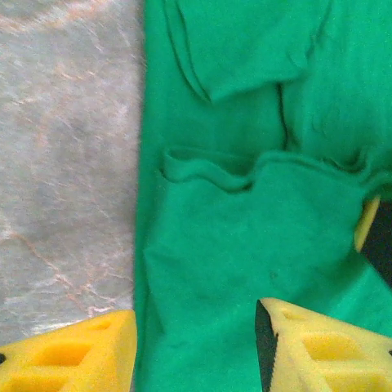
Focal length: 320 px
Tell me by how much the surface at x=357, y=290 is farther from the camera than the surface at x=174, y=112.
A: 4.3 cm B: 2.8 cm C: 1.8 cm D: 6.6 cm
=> A
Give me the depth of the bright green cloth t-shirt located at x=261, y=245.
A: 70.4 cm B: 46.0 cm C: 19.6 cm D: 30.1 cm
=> C
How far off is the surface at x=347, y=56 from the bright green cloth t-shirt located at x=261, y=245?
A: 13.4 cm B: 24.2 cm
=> A
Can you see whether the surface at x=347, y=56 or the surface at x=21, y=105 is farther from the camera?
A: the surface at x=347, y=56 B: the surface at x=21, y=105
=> A
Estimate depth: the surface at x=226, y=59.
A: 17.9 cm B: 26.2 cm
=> A
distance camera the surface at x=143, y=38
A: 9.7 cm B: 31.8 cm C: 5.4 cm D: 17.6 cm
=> D
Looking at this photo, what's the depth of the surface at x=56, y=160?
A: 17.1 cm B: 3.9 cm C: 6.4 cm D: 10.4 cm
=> A
